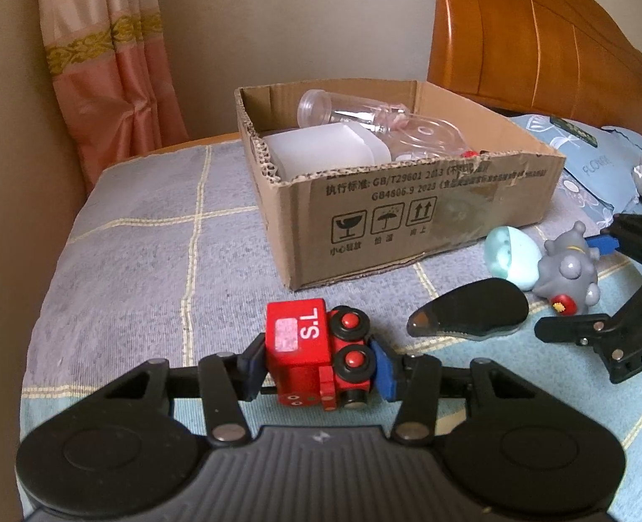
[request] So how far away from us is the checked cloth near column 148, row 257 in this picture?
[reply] The z-distance from the camera to the checked cloth near column 148, row 257 is 8.2 inches.
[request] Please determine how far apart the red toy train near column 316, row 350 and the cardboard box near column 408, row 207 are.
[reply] The estimated distance from the cardboard box near column 408, row 207 to the red toy train near column 316, row 350 is 3.8 inches.
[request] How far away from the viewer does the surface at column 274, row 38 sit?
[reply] Seen from the camera, the surface at column 274, row 38 lies at a depth of 26.7 inches.
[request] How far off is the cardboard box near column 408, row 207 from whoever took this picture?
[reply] The camera sees the cardboard box near column 408, row 207 at a depth of 6.9 inches.
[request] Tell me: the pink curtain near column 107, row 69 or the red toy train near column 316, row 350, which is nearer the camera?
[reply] Of the red toy train near column 316, row 350 and the pink curtain near column 107, row 69, the one nearer the lens is the red toy train.
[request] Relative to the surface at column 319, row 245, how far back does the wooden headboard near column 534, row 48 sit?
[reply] In this image, the wooden headboard near column 534, row 48 is behind the surface at column 319, row 245 by roughly 17.8 inches.
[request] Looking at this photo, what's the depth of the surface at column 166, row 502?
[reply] Relative to the camera, the surface at column 166, row 502 sits at a depth of 1.4 inches.
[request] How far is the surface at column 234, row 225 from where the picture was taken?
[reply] The range from the camera to the surface at column 234, row 225 is 9.4 inches.
